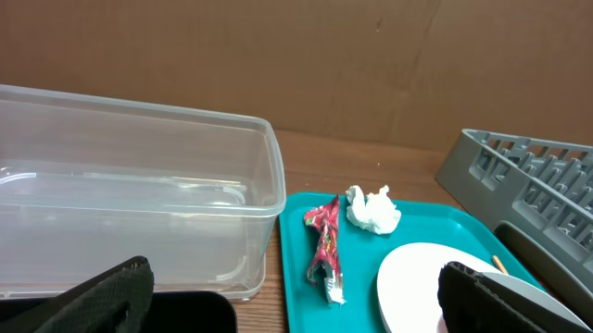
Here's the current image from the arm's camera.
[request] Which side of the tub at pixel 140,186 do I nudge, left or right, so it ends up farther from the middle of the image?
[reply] Right.
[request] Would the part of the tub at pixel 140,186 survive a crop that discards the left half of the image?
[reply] No.
